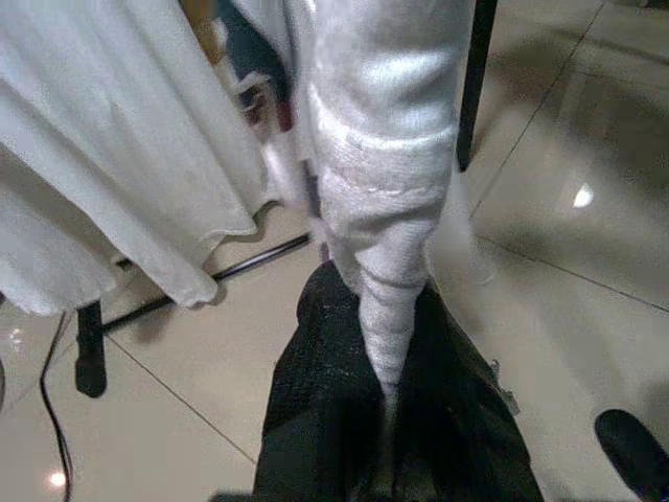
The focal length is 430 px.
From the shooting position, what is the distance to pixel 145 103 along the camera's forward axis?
0.59m

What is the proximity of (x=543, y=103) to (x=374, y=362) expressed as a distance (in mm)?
1041

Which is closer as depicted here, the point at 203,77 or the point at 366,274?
the point at 366,274

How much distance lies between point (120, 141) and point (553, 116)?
85.3 cm

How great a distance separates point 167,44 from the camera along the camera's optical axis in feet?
1.93

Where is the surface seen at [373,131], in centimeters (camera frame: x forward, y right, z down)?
(5.7, 0.5, -1.6)

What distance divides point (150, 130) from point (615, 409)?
80.0 centimetres

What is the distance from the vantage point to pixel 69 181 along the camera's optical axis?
0.52 metres

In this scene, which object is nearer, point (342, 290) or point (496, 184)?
point (342, 290)

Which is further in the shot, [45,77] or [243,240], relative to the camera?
[243,240]

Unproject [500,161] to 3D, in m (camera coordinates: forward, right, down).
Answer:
(0.886, 0.345, -0.189)

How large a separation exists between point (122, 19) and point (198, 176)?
0.26m

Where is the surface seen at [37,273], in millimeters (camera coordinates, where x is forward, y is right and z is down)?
(555, -397, 29)

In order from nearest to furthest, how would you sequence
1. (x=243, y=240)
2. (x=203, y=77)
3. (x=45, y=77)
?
(x=45, y=77), (x=203, y=77), (x=243, y=240)

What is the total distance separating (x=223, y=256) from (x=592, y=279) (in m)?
0.72

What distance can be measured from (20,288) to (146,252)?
0.540 feet

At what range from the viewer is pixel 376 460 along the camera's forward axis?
0.06 metres

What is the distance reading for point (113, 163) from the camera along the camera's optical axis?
0.58m

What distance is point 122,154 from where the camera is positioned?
0.59 m

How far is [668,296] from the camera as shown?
70.4 cm

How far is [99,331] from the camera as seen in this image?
0.84m

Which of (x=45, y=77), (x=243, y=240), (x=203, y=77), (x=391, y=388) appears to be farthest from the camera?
(x=243, y=240)

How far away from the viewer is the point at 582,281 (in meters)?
0.74
